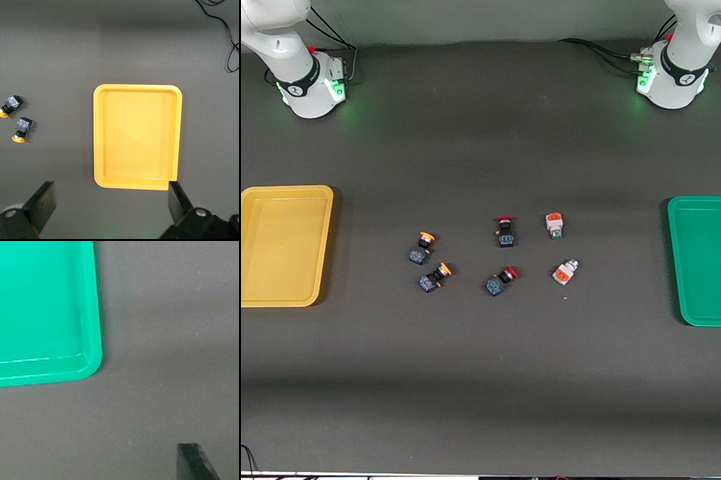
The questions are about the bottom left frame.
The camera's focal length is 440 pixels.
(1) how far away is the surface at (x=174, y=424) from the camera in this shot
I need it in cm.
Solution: 67.5 cm
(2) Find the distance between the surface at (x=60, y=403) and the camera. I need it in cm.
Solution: 64.5 cm
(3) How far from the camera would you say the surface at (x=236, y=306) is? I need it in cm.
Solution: 61.6 cm
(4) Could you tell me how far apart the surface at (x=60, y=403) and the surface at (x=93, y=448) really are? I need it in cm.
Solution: 9.0 cm
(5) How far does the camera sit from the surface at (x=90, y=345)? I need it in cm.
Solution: 58.9 cm
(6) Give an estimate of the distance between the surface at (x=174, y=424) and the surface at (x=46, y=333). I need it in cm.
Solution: 23.4 cm
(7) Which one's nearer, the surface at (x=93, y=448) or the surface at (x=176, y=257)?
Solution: the surface at (x=176, y=257)
